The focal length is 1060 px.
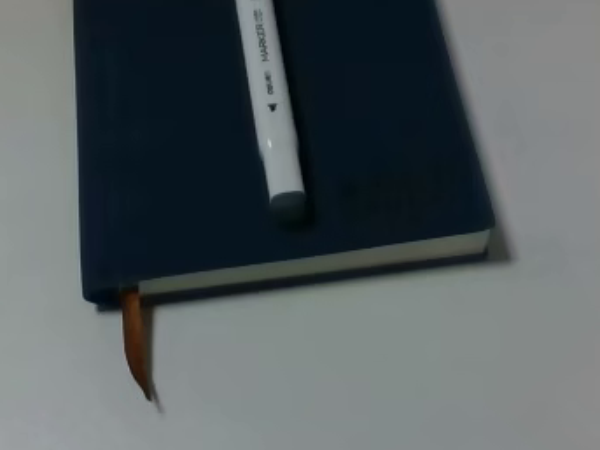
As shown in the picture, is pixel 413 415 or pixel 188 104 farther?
pixel 188 104

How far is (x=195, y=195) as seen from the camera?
408 millimetres

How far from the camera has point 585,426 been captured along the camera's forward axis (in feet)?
1.210

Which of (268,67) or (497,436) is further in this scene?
(268,67)

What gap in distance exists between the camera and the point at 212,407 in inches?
14.81

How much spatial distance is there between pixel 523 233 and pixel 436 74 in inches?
2.98

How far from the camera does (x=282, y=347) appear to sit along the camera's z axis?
389mm

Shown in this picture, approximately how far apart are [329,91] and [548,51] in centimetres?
10.3

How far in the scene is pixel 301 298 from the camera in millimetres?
400

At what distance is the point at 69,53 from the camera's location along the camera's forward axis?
1.575 ft

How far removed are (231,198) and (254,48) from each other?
0.225ft

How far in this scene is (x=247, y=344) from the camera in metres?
0.390

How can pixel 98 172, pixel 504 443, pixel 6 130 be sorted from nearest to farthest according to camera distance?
pixel 504 443 → pixel 98 172 → pixel 6 130

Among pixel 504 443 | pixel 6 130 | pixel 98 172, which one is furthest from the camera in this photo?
pixel 6 130

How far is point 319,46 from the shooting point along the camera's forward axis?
0.449m

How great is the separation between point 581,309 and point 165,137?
0.569ft

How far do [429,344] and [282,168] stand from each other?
85mm

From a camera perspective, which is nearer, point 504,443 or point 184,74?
point 504,443

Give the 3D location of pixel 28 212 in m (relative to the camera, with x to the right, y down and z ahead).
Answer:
(-0.110, -0.005, 0.430)

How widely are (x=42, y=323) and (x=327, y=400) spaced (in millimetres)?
113

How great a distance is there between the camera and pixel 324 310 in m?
0.397

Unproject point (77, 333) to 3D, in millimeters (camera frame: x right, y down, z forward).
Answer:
(-84, 41, 397)

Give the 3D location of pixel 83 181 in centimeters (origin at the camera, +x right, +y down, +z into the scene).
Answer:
(-8.6, -1.7, 41.8)
